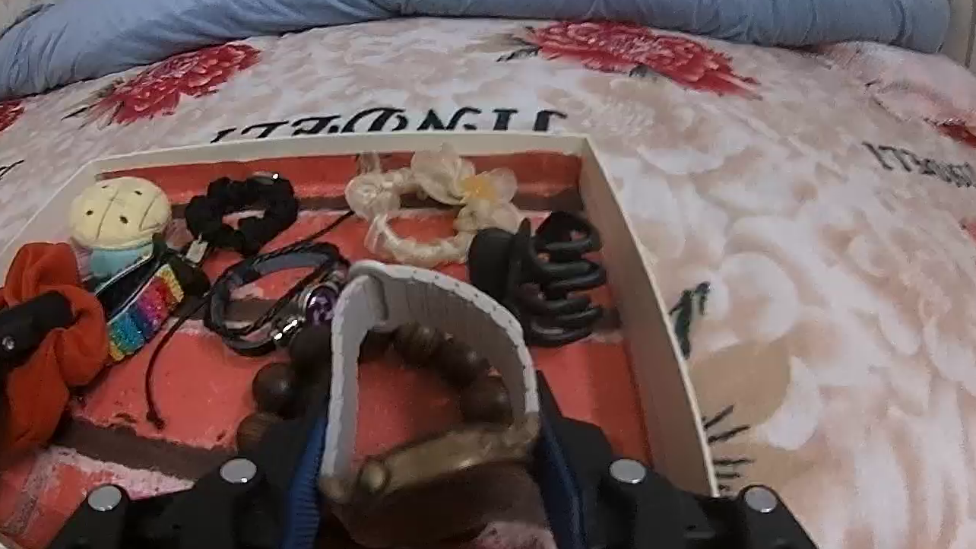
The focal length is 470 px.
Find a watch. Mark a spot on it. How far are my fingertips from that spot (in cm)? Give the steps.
Where the fingertips would meet: pixel (434, 388), depth ~ 12.9 cm
Watch: pixel (422, 493), depth ~ 8.4 cm
Ahead = object depth - fingertip depth = 8.4 - 12.9 = -4.5 cm
Right of the fingertips ~ -0.3 cm
Down from the fingertips ~ 0.9 cm
Distance = sqrt(ahead**2 + right**2 + down**2) = sqrt((-4.5)**2 + (-0.3)**2 + 0.9**2) = 4.6 cm
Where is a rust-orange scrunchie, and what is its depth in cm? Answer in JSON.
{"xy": [71, 356], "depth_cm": 14.0}
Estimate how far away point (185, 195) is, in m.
0.27
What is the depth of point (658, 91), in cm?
33.7
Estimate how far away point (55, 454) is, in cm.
13.4
